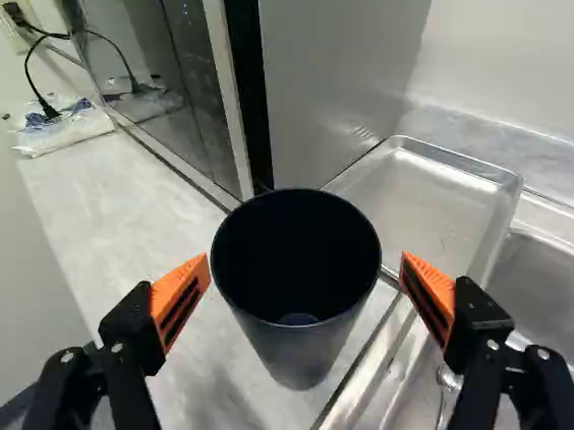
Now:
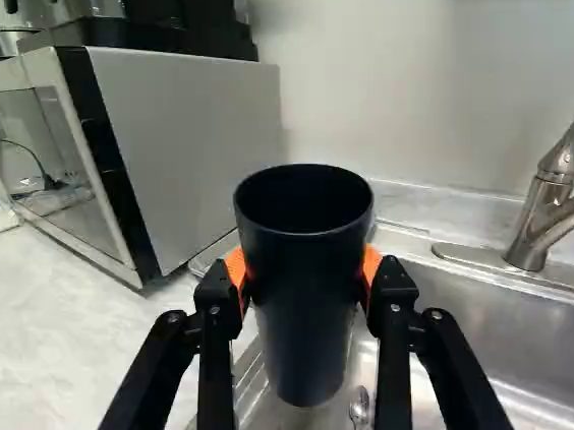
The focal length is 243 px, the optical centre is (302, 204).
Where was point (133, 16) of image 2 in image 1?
out of view
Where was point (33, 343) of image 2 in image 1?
[154, 267]
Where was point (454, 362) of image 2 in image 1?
on the gripper
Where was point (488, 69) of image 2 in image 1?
out of view
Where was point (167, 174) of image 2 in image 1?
[303, 100]
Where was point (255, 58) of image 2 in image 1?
out of view
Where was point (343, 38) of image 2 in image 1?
out of view
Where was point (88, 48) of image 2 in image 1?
out of view
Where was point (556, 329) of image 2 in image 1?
out of view
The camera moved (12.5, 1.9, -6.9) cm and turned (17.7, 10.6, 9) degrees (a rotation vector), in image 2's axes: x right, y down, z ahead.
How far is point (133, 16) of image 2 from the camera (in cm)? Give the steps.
Same point in image 1: out of view, so can't triangulate
Depth: about 34.2 cm
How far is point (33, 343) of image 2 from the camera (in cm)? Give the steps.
Same point in image 1: (154, 267)
Lens distortion: too large to triangulate
Depth: about 29.4 cm
